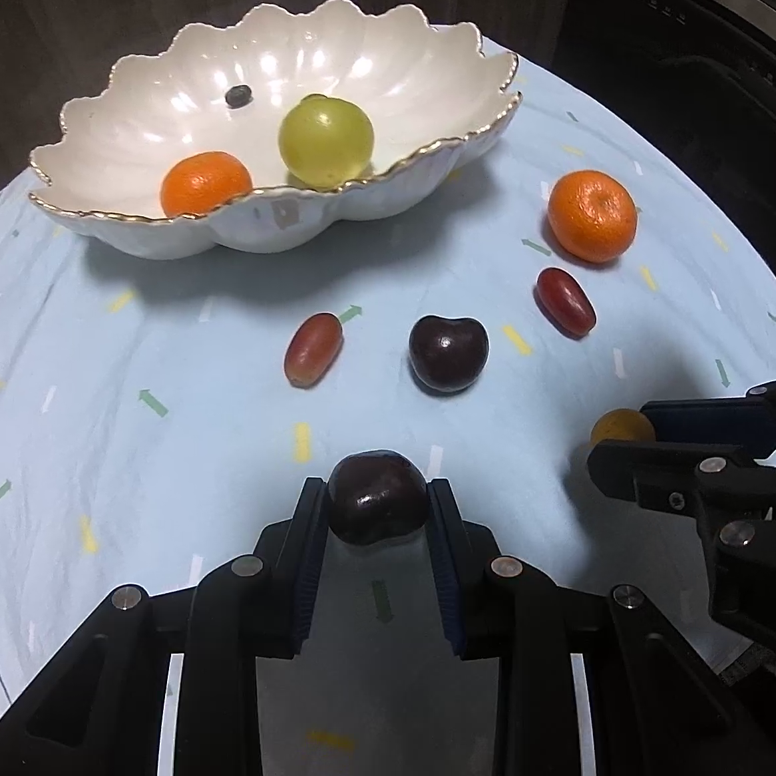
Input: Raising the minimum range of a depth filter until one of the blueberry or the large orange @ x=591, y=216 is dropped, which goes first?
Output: the large orange
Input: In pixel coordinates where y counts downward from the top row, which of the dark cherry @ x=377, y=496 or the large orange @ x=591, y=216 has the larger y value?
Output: the dark cherry
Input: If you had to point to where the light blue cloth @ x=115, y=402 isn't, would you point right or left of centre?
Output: right
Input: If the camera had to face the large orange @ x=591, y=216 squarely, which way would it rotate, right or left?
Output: right
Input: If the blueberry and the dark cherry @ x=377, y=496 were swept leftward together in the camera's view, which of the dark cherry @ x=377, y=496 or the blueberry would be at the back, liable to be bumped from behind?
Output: the dark cherry
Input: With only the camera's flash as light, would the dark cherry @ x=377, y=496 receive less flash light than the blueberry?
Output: no
